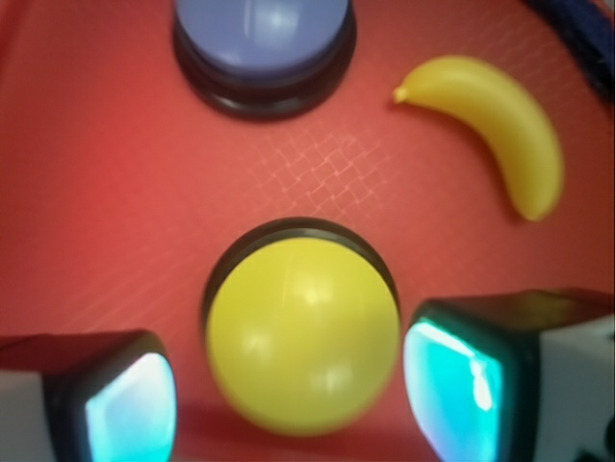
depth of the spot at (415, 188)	16.2 cm.
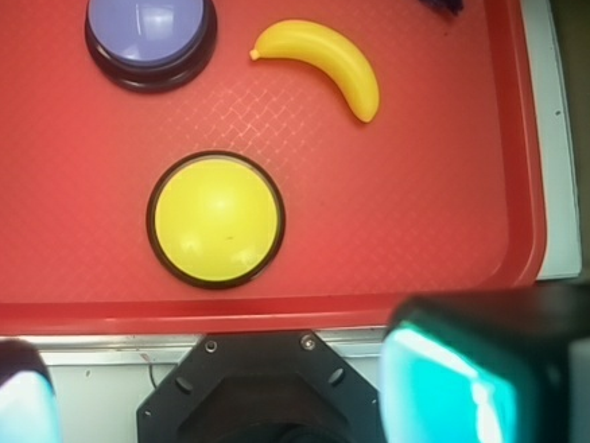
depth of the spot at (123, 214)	27.9 cm.
